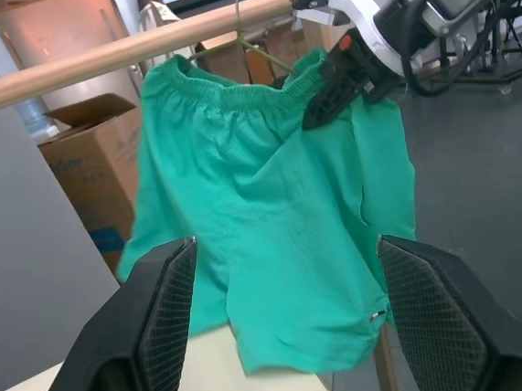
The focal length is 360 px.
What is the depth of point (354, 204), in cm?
36.9
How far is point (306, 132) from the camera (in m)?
0.364
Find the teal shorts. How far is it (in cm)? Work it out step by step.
Location: (277, 205)
Endpoints: (266, 86), (266, 368)
Apparent size = 368 − 86 = 282 px
Real size ≈ 28.8 cm
Distance from the camera = focal length × real size ÷ apparent size = 360 × 28.8 ÷ 282 = 36.8 cm
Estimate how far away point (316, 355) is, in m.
0.353
